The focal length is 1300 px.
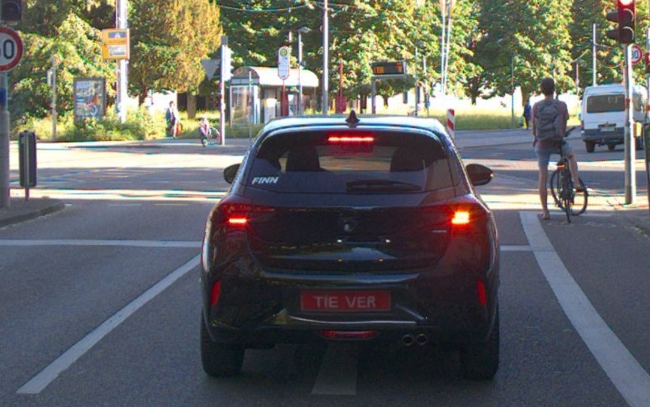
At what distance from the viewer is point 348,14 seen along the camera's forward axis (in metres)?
74.9

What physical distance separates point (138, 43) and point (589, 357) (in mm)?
57807

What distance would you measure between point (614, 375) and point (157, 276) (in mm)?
5245

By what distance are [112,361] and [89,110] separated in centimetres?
4968

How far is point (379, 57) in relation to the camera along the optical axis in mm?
76854

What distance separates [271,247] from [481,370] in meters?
1.37

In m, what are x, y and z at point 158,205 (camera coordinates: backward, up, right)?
(-19.73, -0.01, -2.50)

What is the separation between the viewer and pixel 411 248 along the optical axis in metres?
7.03

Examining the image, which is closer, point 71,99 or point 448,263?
point 448,263

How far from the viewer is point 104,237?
15.0 metres

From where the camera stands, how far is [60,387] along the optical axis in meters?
7.19

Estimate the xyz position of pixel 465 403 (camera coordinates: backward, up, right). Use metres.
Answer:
(-6.85, -1.00, 0.74)

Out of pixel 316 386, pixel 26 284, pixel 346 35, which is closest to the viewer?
pixel 316 386

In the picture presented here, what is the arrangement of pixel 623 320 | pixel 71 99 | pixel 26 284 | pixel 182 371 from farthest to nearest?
pixel 71 99 > pixel 26 284 > pixel 623 320 > pixel 182 371

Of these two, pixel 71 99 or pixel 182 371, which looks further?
pixel 71 99

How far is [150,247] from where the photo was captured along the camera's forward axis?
1414 cm

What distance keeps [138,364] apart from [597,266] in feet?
19.6

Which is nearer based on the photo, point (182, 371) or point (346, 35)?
point (182, 371)

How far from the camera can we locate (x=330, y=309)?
691cm

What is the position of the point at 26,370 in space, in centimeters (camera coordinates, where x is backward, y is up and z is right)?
(-766, -91, -171)

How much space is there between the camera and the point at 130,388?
719 cm

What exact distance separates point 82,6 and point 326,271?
5484cm

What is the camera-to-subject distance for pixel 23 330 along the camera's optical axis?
29.3 ft
